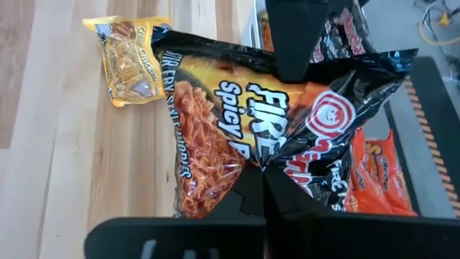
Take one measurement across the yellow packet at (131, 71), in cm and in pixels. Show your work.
Real size ≈ 12.3 cm
Endpoints: (126, 18), (134, 103)
Apparent size = √((134 - 126)² + (103 - 18)²) = 85 px
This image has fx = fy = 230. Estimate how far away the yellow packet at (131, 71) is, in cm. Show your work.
Distance = focal length · real size / apparent size = 230 · 12.3 / 85 = 33.3 cm
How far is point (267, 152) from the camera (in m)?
0.102
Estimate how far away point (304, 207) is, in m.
0.063
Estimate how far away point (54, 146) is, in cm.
28.9
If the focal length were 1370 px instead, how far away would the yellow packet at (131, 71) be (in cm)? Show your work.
Distance = focal length · real size / apparent size = 1370 · 12.3 / 85 = 198.2 cm
